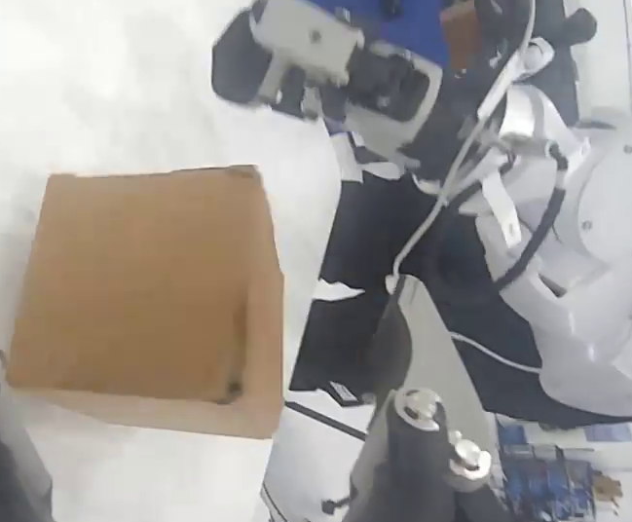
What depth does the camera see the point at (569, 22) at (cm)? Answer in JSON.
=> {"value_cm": 317.6}
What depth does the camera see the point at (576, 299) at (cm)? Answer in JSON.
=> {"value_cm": 38.7}
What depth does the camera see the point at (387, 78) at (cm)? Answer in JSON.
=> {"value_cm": 22.5}
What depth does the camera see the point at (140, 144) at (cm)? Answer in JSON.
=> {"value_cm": 26.5}
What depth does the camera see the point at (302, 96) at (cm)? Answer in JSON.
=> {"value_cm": 29.5}
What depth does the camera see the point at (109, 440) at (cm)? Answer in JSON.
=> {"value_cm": 20.2}
